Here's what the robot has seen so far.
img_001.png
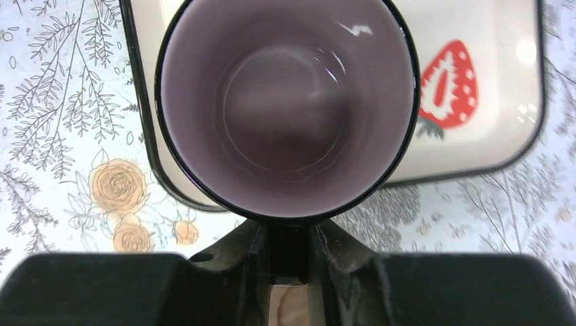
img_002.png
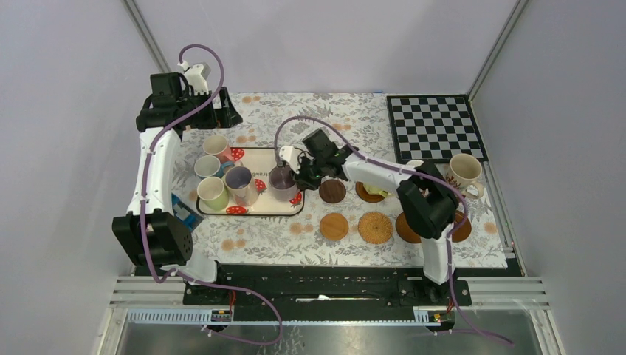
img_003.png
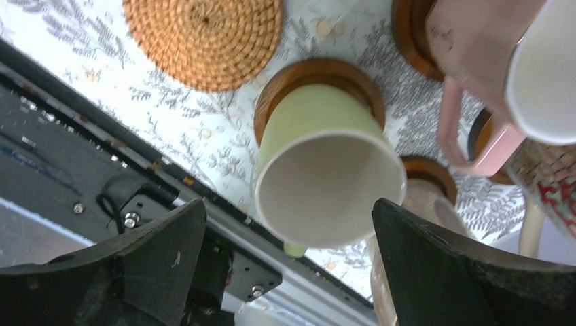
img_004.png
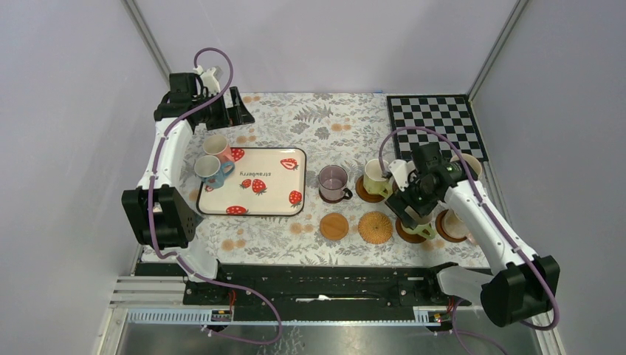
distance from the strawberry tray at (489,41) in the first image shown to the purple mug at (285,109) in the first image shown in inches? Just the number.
6.5
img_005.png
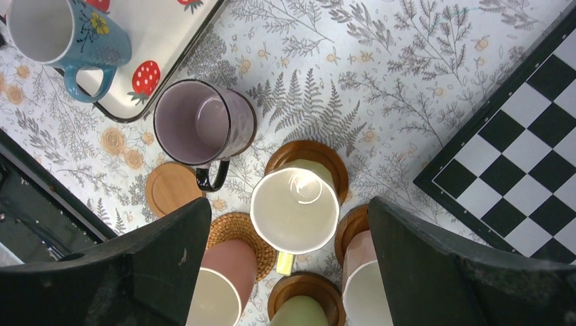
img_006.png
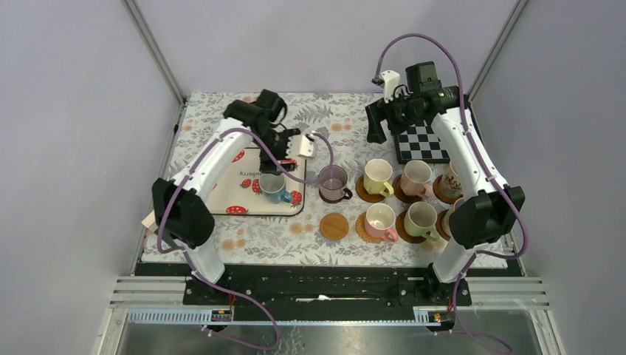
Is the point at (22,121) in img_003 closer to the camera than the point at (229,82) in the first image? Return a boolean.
false
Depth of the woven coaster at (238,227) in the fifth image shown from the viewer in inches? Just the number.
16.1
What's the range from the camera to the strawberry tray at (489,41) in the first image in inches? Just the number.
8.0
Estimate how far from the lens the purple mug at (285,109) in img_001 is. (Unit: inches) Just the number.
5.5
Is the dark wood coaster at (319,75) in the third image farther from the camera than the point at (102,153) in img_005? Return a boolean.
false
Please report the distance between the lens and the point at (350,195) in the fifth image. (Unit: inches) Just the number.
15.1
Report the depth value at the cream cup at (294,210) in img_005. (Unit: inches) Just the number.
13.1
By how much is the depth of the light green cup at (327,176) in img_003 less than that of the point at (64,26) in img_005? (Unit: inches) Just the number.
5.4
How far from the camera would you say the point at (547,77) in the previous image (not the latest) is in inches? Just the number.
12.2
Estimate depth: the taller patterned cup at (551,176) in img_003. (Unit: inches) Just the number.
7.8
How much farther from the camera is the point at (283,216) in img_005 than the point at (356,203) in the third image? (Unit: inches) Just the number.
4.9
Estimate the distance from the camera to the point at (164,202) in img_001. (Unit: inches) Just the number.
8.3
